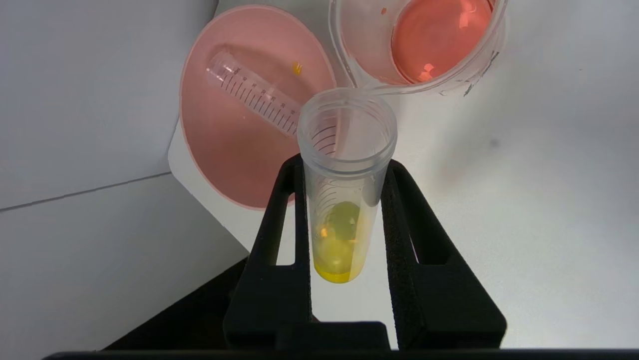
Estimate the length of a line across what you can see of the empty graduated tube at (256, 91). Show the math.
Real size ≈ 2.7 cm
Edges: (246, 107), (265, 80)
Size in the image = sqrt((265 - 246)^2 + (107 - 80)^2) = 33 px
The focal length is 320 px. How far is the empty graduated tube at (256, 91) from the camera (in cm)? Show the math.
Distance from the camera = focal length * real size / size in the image = 320 * 2.7 / 33 = 26.2 cm
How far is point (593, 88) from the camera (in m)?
0.20
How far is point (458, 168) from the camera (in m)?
0.25
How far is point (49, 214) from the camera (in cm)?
33.0
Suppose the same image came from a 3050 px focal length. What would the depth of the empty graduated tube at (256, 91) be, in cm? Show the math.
Distance from the camera = focal length * real size / size in the image = 3050 * 2.7 / 33 = 249.5 cm
